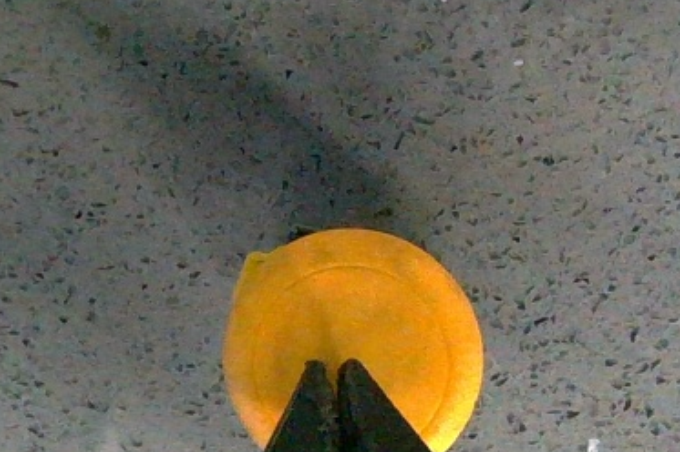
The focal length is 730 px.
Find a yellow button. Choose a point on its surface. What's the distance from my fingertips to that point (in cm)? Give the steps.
Where the fingertips would meet: at (332, 383), depth: about 10.0 cm
Yellow button: at (334, 297), depth: about 10.0 cm
Ahead = object depth - fingertip depth = 10.0 - 10.0 = 0.0 cm
Right of the fingertips: about 0.0 cm
Down from the fingertips: about -1.2 cm
Total distance = sqrt(ahead^2 + right^2 + down^2) = sqrt(0.0^2 + 0.0^2 + (-1.2)^2) = 1.2 cm
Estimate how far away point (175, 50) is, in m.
0.173
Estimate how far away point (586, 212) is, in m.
0.165
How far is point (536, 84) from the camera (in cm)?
16.6
